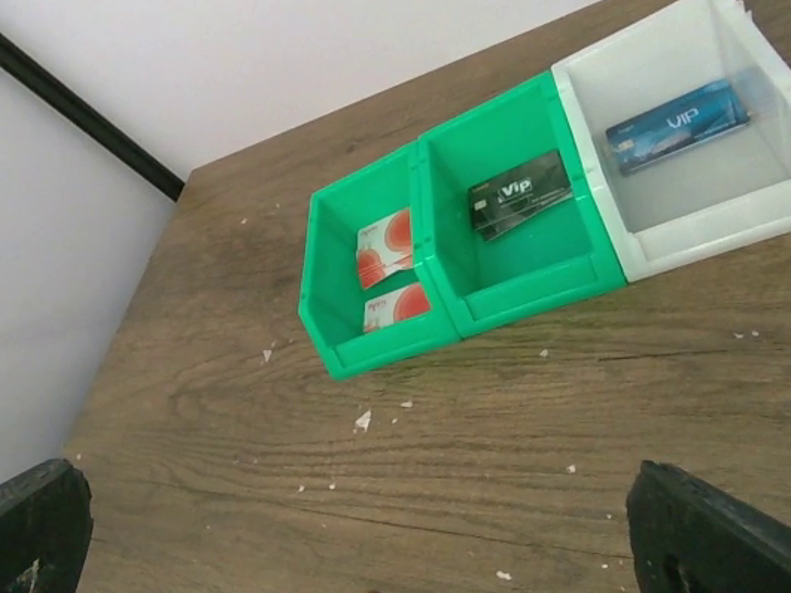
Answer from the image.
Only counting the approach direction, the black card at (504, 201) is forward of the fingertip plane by 41.9cm.
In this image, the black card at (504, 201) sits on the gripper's right.
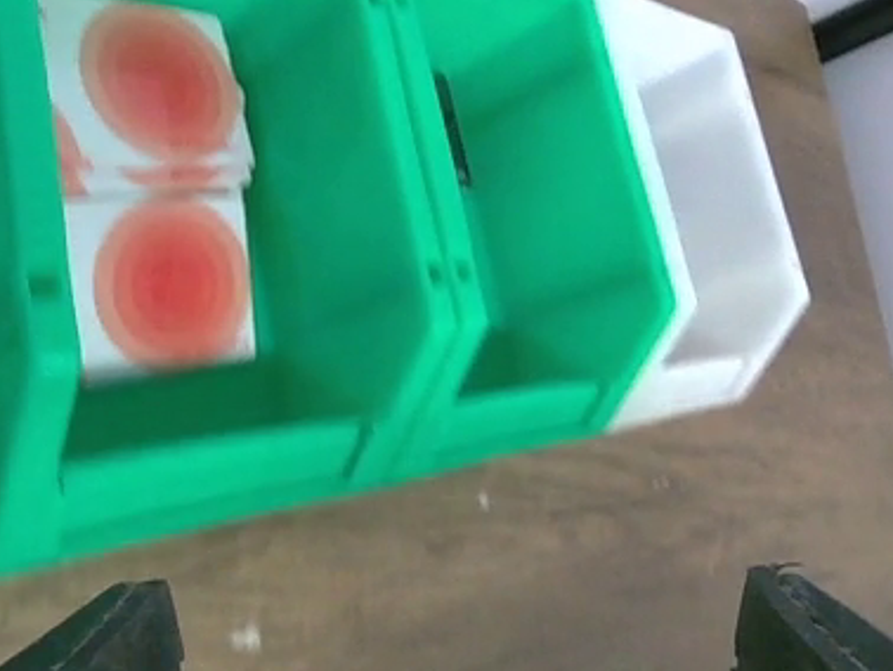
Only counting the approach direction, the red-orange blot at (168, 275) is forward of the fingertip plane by 18.5cm.
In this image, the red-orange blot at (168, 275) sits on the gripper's left.
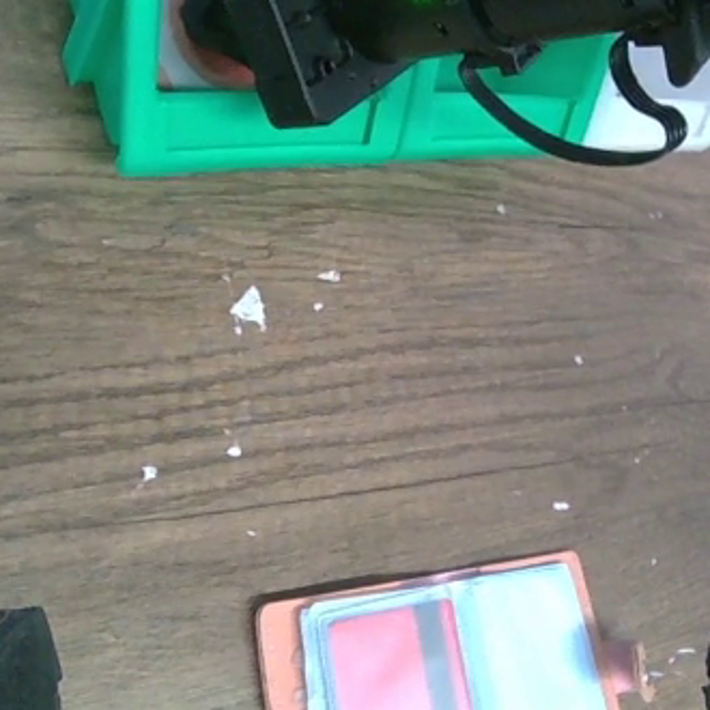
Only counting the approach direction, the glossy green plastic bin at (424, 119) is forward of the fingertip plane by 28.9cm.
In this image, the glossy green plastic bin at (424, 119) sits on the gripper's right.
